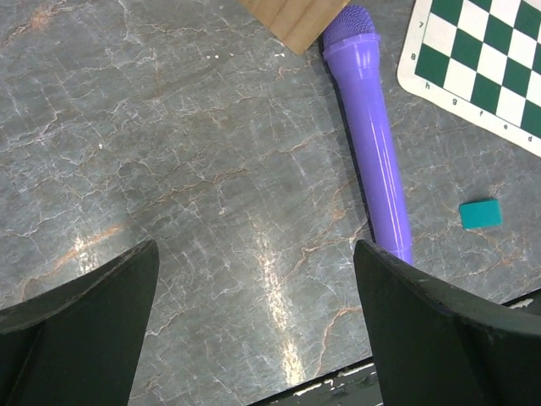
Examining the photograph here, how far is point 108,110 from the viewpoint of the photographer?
280 mm

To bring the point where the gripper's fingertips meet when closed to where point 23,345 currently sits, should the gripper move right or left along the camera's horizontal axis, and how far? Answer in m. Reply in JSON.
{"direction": "left", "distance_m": 0.037}

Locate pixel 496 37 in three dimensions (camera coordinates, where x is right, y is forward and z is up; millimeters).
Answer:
(253, 413, 185)

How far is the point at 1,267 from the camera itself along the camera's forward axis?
25.1 centimetres

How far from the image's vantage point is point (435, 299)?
0.088m

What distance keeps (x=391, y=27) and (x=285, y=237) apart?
0.784 ft

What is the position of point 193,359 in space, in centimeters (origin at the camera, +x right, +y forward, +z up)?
(-6.2, 28.8, -12.4)

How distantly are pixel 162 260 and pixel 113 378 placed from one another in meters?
0.190

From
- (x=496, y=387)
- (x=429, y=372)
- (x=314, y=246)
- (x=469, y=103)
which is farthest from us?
(x=469, y=103)

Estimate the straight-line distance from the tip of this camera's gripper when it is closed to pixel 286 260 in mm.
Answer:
173

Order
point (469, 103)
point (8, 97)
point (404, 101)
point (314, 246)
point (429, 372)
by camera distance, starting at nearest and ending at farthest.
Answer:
point (429, 372) → point (8, 97) → point (314, 246) → point (404, 101) → point (469, 103)

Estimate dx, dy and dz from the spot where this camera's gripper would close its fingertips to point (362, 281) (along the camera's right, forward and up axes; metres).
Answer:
(0.041, -0.008, -0.011)

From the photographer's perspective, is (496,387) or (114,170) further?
(114,170)

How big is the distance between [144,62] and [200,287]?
7.35 inches

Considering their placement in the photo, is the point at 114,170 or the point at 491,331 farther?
the point at 114,170

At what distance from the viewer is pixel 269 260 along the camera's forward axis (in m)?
0.313

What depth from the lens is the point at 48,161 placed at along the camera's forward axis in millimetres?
265

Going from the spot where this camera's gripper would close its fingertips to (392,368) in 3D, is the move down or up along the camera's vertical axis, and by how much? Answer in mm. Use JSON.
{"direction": "down", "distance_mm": 31}

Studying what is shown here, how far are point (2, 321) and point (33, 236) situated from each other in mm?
223

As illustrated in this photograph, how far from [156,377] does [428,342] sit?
250mm

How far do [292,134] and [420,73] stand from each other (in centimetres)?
16.0

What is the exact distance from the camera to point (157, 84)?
294 mm

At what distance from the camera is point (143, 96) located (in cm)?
28.9

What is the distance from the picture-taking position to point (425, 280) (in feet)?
0.333

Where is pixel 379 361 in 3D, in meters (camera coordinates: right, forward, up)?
(0.036, 0.121, -0.052)

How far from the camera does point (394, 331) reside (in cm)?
10.8

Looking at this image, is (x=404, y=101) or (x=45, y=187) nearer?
(x=45, y=187)
